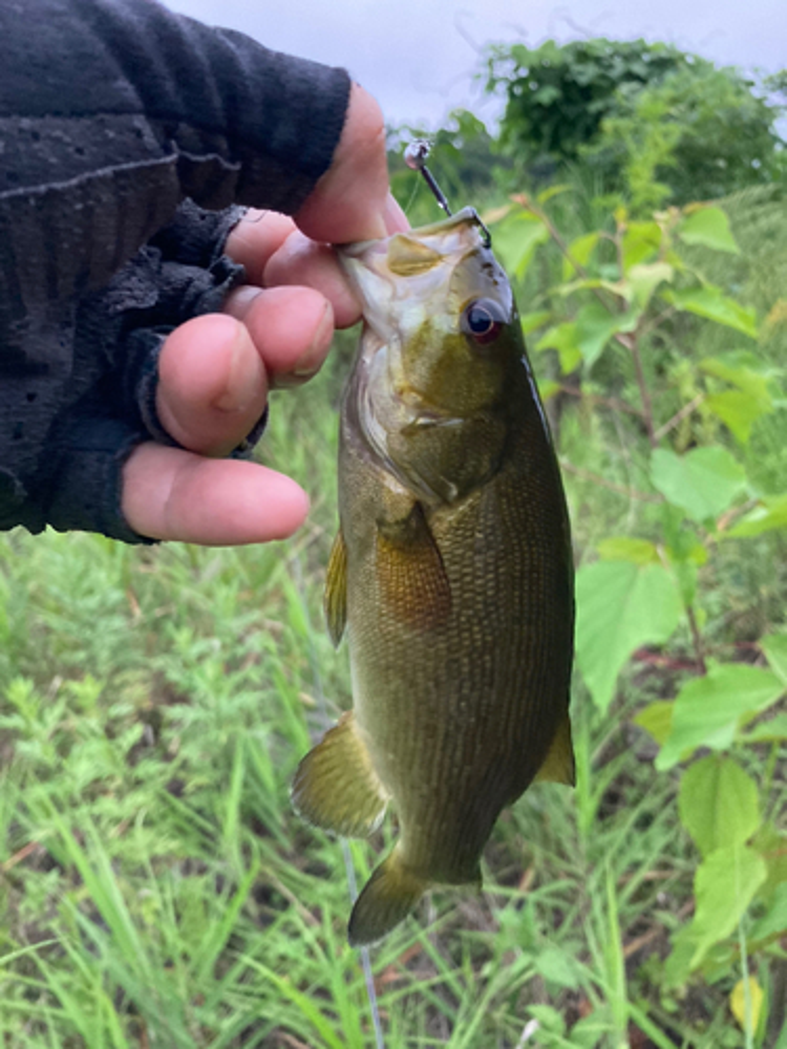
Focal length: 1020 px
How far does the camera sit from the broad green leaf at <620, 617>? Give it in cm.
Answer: 52.2 centimeters.
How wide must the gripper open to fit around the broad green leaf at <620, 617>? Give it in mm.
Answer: 70 millimeters.
